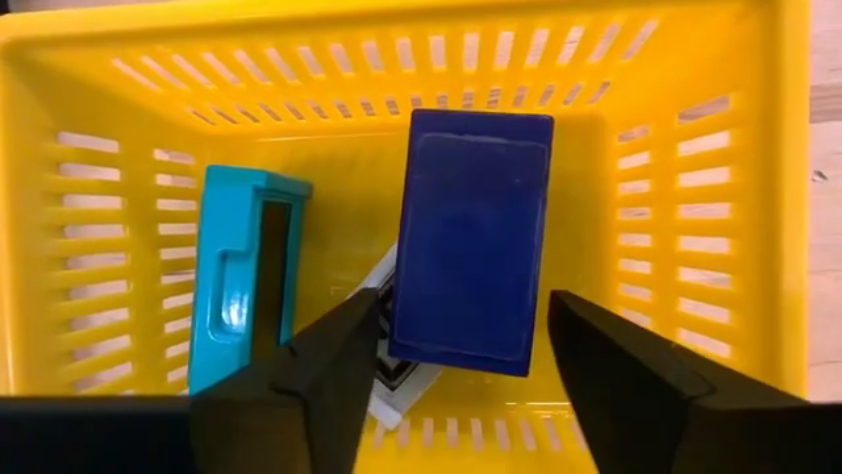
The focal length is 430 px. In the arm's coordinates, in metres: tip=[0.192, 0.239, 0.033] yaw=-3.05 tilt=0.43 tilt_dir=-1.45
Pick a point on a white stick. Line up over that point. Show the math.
White stick: pixel (394, 375)
Where the gripper would land: (463, 315)
Offset right in the picture ≈ -0.019 m
Offset up in the picture ≈ -0.018 m
Picture right, in the arm's axes = (cos(yaw), sin(yaw)) = (cos(-3.05), sin(-3.05)) = (-0.996, -0.091)
Picture up, in the arm's axes = (-sin(yaw), cos(yaw)) = (0.091, -0.996)
Move = offset right * picture right + offset up * picture up = -0.019 * (-0.996, -0.091) + (-0.018) * (0.091, -0.996) = (0.017, 0.020) m
Target = tip + move = (0.192, 0.239) + (0.017, 0.020) = (0.209, 0.259) m
Length of the move = sqrt(0.017^2 + 0.020^2) = 0.026 m
Lined up already (within 0.02 m)? 0.026 >= 0.02, so no
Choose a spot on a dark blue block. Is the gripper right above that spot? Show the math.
Dark blue block: pixel (470, 237)
Where the gripper would land: (463, 315)
Offset right in the picture ≈ 0.001 m
Offset up in the picture ≈ 0.018 m
Picture right, in the arm's axes = (cos(yaw), sin(yaw)) = (cos(-3.05), sin(-3.05)) = (-0.996, -0.091)
Picture up, in the arm's axes = (-sin(yaw), cos(yaw)) = (0.091, -0.996)
Move = offset right * picture right + offset up * picture up = 0.001 * (-0.996, -0.091) + 0.018 * (0.091, -0.996) = (0.001, -0.018) m
Target = tip + move = (0.192, 0.239) + (0.001, -0.018) = (0.193, 0.221) m
Length of the move = sqrt(0.001^2 + (-0.018)^2) = 0.018 m
Lined up (within 0.02 m)? 0.018 < 0.02, so yes
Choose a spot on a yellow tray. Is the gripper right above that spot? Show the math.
Yellow tray: pixel (737, 198)
Where the gripper would land: (463, 315)
Offset right in the picture ≈ 0.052 m
Offset up in the picture ≈ 0.025 m
Picture right, in the arm's axes = (cos(yaw), sin(yaw)) = (cos(-3.05), sin(-3.05)) = (-0.996, -0.091)
Picture up, in the arm's axes = (-sin(yaw), cos(yaw)) = (0.091, -0.996)
Move = offset right * picture right + offset up * picture up = 0.052 * (-0.996, -0.091) + 0.025 * (0.091, -0.996) = (-0.050, -0.030) m
Target = tip + move = (0.192, 0.239) + (-0.050, -0.030) = (0.142, 0.209) m
Length of the move = sqrt((-0.050)^2 + (-0.030)^2) = 0.058 m
Lined up (within 0.02 m)? 0.058 >= 0.02, so no
